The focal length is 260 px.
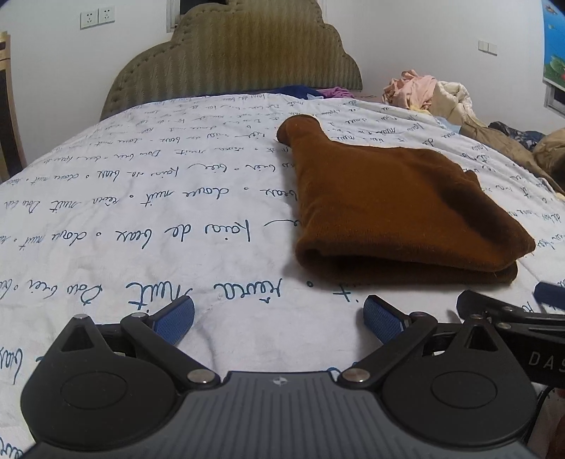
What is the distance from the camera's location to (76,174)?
281 mm

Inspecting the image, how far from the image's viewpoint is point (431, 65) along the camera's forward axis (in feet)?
5.172

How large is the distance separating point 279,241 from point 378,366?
5.51 inches

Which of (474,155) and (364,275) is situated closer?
(364,275)

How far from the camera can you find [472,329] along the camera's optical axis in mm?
73

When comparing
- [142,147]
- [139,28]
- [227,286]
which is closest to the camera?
[227,286]

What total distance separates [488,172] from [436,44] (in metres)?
2.032

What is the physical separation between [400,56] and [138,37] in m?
2.009

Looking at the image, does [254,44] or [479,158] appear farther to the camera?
[254,44]

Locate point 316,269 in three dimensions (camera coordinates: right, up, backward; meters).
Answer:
(0.023, -0.021, -0.161)

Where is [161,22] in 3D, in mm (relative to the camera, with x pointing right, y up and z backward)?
(-574, 1032, -875)

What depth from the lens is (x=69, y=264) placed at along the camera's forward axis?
0.159 meters

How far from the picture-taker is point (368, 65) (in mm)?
1961

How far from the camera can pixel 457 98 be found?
781mm

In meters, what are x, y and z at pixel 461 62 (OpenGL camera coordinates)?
(1.440, 1.360, -1.375)

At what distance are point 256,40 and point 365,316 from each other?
1.604 metres

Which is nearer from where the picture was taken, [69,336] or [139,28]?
[69,336]

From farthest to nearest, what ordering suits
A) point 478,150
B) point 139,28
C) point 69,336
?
point 139,28, point 478,150, point 69,336

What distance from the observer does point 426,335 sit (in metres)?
0.076

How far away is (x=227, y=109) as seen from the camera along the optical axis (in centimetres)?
58.8

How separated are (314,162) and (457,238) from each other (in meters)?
0.137

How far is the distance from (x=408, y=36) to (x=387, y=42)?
0.206 meters

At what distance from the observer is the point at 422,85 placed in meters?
0.933
